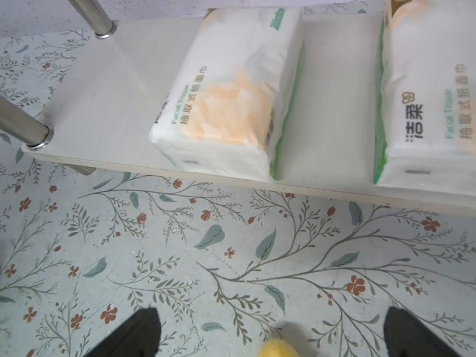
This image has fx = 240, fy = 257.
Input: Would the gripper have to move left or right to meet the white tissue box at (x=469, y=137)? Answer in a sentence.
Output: That's right.
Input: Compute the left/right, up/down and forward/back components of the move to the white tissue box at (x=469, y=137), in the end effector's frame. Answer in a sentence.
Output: Shift 4.2 inches to the right, 2.0 inches up and 2.7 inches forward.
